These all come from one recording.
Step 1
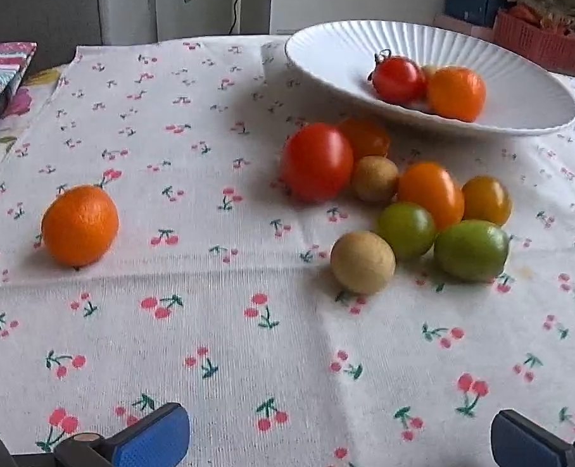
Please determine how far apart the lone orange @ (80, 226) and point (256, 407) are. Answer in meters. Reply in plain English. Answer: Straight-line distance, the lone orange @ (80, 226) to point (256, 407): 0.111 m.
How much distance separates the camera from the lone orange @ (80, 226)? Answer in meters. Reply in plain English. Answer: From where the picture was taken, the lone orange @ (80, 226) is about 0.195 m away.
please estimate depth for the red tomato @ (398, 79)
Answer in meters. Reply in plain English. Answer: The camera sees the red tomato @ (398, 79) at a depth of 0.320 m.
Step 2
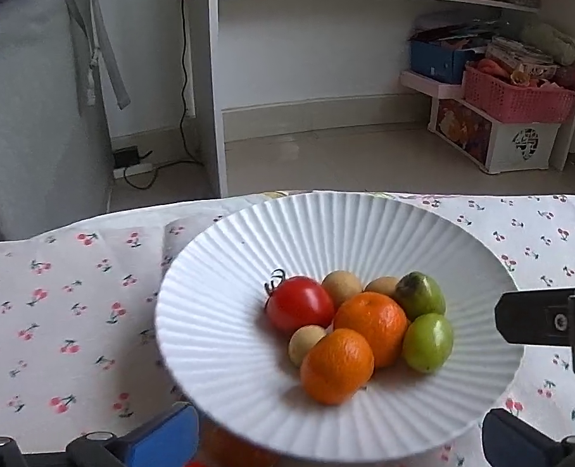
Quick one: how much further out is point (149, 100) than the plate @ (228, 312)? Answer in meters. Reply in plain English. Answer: From the viewpoint, point (149, 100) is farther than the plate @ (228, 312) by approximately 0.892 m.
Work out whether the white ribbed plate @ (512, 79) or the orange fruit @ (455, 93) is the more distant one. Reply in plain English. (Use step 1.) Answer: Between the orange fruit @ (455, 93) and the white ribbed plate @ (512, 79), the one that lies farther from the camera is the white ribbed plate.
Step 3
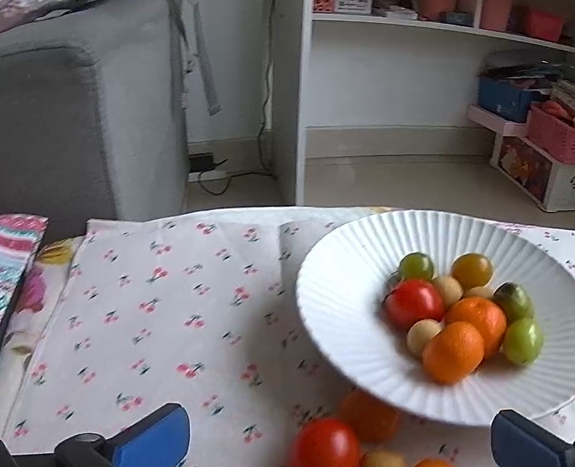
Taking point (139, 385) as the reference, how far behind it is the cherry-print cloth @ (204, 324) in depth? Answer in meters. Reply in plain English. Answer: In this image, the cherry-print cloth @ (204, 324) is behind point (139, 385) by roughly 0.047 m.
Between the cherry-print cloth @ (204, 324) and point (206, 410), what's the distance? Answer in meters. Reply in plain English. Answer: The distance separating the cherry-print cloth @ (204, 324) and point (206, 410) is roughly 0.076 m.
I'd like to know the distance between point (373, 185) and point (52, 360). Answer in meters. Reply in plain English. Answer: Measured point to point, point (373, 185) and point (52, 360) are 1.082 m apart.
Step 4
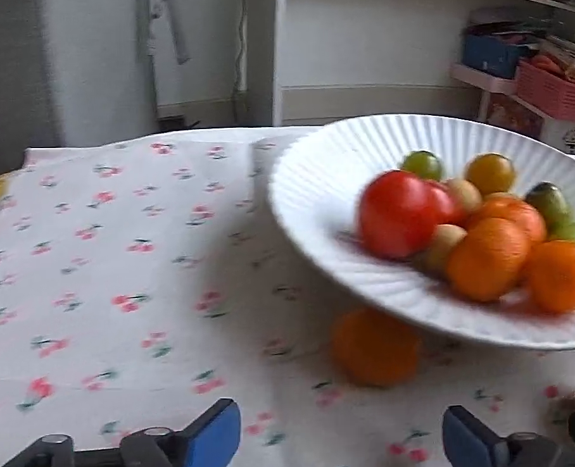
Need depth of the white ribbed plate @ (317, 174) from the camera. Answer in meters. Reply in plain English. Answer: The white ribbed plate @ (317, 174) appears at a camera distance of 0.256 m.
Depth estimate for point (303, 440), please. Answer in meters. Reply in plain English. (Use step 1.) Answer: The distance from the camera to point (303, 440) is 0.146 m.
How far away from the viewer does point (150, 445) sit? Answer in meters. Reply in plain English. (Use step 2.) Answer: Relative to the camera, point (150, 445) sits at a depth of 0.110 m.
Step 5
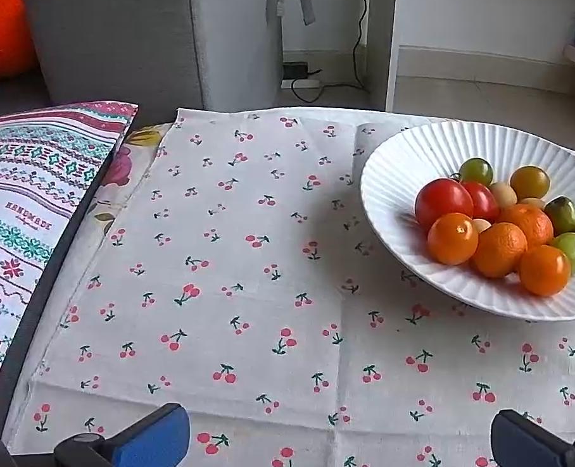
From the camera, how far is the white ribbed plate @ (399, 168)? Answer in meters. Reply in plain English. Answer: The distance from the camera to the white ribbed plate @ (399, 168) is 0.352 m.
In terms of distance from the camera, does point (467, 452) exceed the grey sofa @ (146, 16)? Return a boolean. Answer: False
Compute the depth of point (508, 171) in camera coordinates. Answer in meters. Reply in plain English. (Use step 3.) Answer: Measured from the camera, point (508, 171) is 1.351 m away.
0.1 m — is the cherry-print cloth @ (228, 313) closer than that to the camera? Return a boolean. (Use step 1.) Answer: False
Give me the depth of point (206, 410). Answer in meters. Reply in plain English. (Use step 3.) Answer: Point (206, 410) appears at a camera distance of 0.274 m.
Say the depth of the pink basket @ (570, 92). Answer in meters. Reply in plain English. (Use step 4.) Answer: Along the camera's viewing axis, the pink basket @ (570, 92) is 0.982 m out.
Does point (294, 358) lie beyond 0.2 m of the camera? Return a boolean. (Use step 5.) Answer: True
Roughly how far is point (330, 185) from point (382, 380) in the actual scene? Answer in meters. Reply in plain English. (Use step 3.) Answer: Between point (330, 185) and point (382, 380), the distance is 1.040 m.
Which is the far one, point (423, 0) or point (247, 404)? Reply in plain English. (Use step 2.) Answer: Of point (423, 0) and point (247, 404), the more remote from the camera is point (423, 0).
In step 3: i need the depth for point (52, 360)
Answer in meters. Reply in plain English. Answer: Measured from the camera, point (52, 360) is 0.305 m away.
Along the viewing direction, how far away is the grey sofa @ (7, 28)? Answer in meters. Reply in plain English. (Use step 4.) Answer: The grey sofa @ (7, 28) has a depth from the camera of 0.287 m.
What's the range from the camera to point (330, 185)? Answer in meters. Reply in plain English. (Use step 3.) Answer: The camera is separated from point (330, 185) by 1.266 m.
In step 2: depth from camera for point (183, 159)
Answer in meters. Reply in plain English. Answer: In camera coordinates, point (183, 159) has a depth of 1.229 m.
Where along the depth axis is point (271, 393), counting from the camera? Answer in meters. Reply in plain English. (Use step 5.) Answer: Along the camera's viewing axis, point (271, 393) is 0.258 m out.
